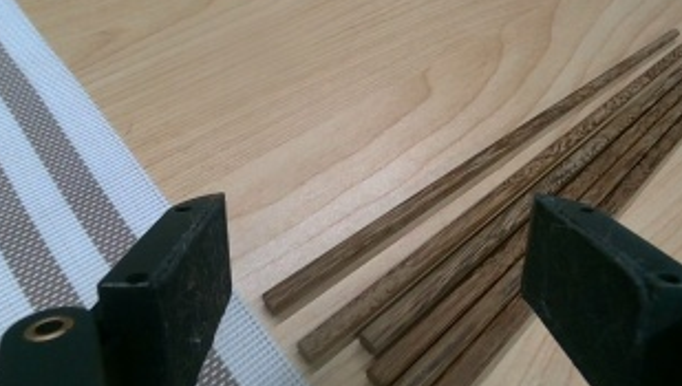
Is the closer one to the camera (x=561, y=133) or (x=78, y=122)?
(x=78, y=122)

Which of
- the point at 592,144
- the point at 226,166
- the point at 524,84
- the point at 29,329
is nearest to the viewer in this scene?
the point at 29,329

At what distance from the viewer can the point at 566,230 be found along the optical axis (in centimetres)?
8.6

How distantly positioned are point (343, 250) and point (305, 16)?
0.126m

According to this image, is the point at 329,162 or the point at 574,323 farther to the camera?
the point at 329,162

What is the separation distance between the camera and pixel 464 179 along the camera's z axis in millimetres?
176

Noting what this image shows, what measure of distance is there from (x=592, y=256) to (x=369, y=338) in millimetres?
71

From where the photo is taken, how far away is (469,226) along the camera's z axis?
16.2cm

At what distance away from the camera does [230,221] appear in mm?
157

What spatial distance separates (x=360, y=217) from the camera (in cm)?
16.4

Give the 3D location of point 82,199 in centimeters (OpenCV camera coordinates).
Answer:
(-8.5, 0.2, 15.5)

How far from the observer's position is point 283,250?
0.153 metres

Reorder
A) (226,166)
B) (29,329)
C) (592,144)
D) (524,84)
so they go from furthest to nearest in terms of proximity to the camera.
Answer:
1. (524,84)
2. (592,144)
3. (226,166)
4. (29,329)

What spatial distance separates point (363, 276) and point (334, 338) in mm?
24

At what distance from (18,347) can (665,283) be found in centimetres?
8.7

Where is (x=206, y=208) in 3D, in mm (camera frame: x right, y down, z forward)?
(-26, 3, 93)

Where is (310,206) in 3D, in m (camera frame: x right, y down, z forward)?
(-0.011, 0.005, 0.164)

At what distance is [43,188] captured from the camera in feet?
0.510

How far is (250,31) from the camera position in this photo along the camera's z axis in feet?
0.703

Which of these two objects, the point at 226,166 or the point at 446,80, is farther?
the point at 446,80

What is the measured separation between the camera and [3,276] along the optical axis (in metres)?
0.137

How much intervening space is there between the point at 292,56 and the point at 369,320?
0.121 metres
